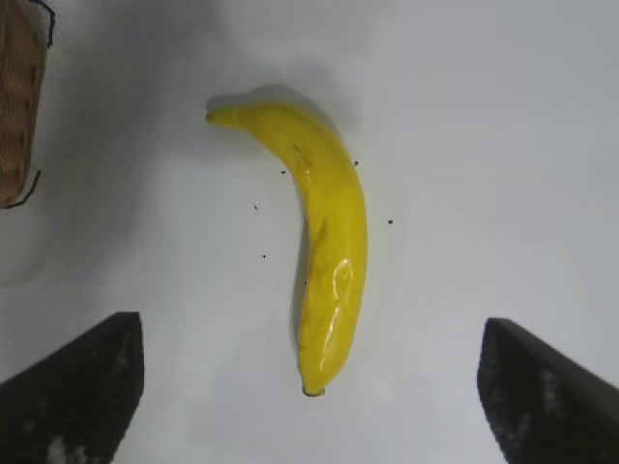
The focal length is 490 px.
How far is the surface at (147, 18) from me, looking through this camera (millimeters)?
328 mm
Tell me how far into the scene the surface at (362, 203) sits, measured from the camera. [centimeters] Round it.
29 cm
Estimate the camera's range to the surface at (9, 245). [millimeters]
346 mm
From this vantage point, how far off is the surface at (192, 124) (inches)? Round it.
13 in
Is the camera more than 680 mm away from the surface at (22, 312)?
nope
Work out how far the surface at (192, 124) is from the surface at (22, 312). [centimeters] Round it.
18 cm
